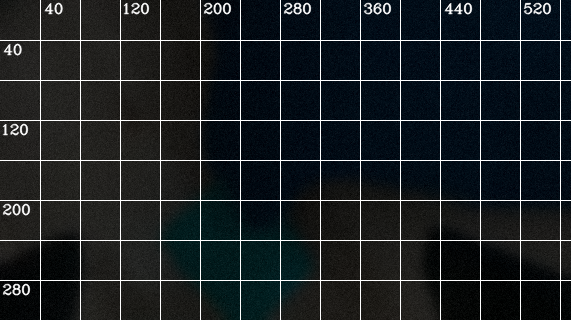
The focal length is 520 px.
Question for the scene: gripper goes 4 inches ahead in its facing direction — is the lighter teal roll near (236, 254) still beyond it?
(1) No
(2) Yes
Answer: 1
